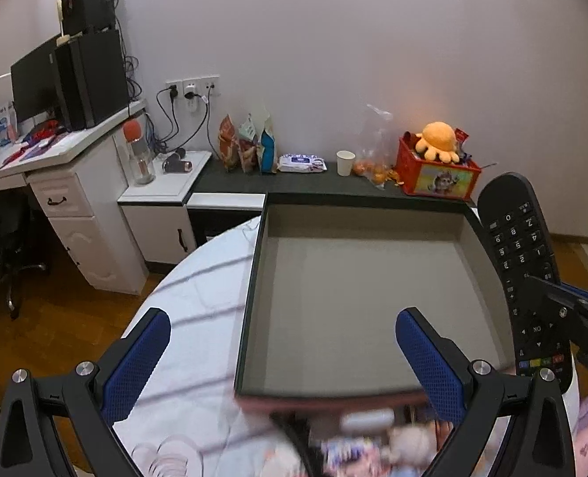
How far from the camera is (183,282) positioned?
0.958 feet

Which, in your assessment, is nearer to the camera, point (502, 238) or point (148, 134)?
point (502, 238)

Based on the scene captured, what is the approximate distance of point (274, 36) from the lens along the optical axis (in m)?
0.82

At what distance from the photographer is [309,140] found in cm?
111.3

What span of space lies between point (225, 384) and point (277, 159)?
1.01 meters

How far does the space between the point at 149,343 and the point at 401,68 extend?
3.821 feet

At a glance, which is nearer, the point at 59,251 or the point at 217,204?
the point at 217,204

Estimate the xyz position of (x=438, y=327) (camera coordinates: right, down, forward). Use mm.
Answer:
(154, 95, 251)

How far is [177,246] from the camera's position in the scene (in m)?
1.06

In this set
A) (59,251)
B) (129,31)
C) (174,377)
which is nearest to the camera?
(174,377)

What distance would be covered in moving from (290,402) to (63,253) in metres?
1.80

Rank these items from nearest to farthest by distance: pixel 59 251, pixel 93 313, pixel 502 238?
pixel 502 238 → pixel 93 313 → pixel 59 251

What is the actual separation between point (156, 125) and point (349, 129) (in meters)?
0.87

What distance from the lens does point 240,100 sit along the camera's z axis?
1.01 m

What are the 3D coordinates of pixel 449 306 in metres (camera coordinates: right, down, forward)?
(0.180, 0.078, 0.270)

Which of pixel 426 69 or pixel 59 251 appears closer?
pixel 426 69

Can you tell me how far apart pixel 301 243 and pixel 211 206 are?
66.6 centimetres

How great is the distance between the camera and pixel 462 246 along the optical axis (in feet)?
1.09

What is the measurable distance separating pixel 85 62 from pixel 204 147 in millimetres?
672

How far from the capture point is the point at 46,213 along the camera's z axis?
28.80 inches

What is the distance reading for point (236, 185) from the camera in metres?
1.02

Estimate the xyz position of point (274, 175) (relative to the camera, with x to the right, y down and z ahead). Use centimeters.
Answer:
(-7.7, -25.1, 107.2)

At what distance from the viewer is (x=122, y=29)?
0.74 metres
